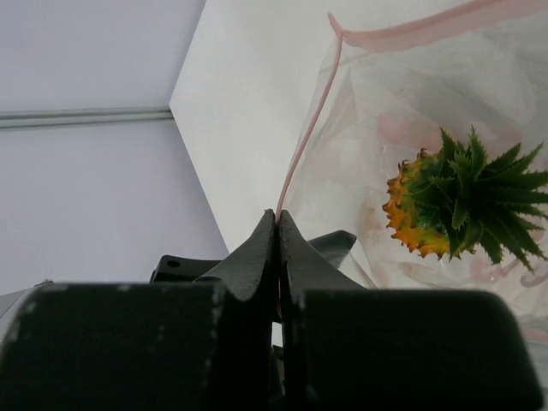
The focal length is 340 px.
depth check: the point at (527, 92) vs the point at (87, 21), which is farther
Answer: The point at (87, 21)
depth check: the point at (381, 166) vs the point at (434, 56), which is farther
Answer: The point at (381, 166)
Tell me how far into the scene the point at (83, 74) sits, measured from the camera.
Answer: 70.1 cm
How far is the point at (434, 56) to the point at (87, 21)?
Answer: 59.3 cm
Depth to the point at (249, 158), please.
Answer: 67.5 cm
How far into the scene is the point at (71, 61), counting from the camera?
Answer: 66.0 cm
